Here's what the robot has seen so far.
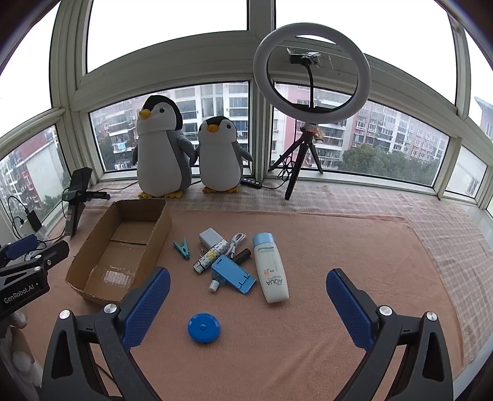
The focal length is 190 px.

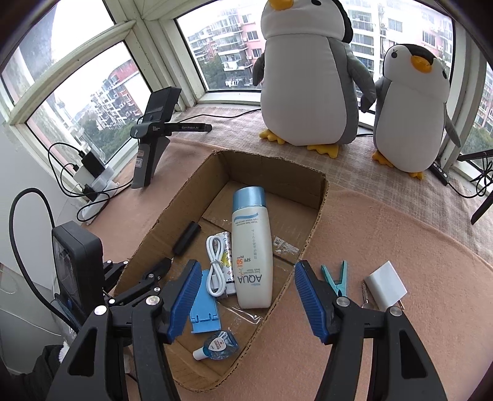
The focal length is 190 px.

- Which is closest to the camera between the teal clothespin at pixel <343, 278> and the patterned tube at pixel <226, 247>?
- The teal clothespin
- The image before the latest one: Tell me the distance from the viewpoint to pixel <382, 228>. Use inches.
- Roughly 16.8 inches
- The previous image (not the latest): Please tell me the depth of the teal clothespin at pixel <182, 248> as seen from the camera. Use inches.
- Roughly 14.5 inches
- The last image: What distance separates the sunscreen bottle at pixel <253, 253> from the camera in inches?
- Roughly 8.0 inches
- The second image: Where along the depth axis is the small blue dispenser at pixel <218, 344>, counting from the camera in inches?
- Roughly 6.4 inches
